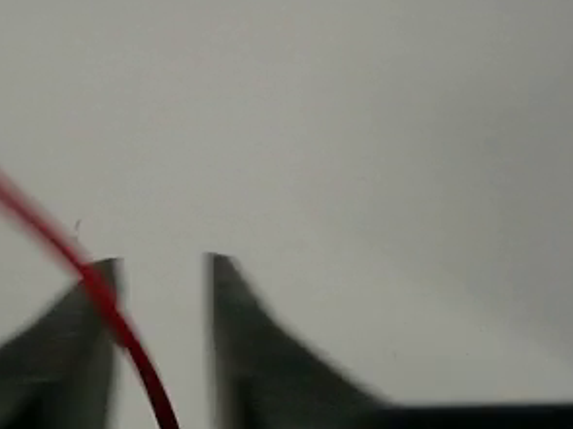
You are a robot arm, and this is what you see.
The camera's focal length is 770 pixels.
The distance between the camera and pixel (307, 99) comes out to 29 cm.
The picture puts pixel (0, 224) at a depth of 39 cm.
From where the picture was taken, pixel (348, 181) is about 28 cm away.
